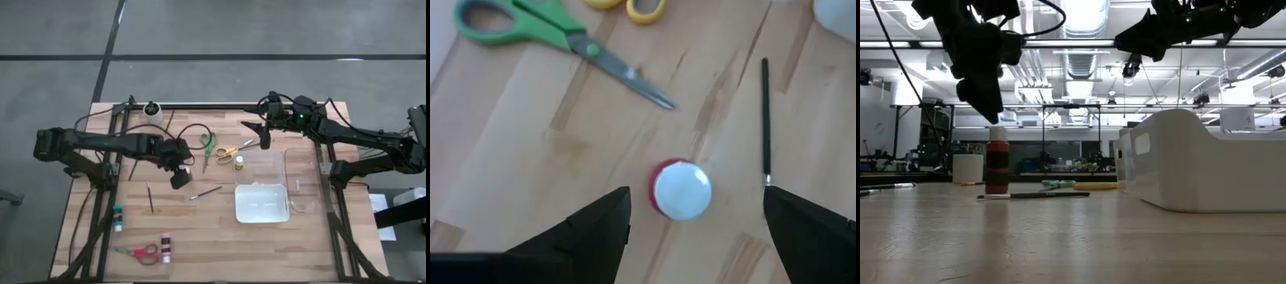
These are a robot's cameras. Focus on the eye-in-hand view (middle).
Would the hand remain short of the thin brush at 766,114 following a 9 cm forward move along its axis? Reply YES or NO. YES
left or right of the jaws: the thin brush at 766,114 right
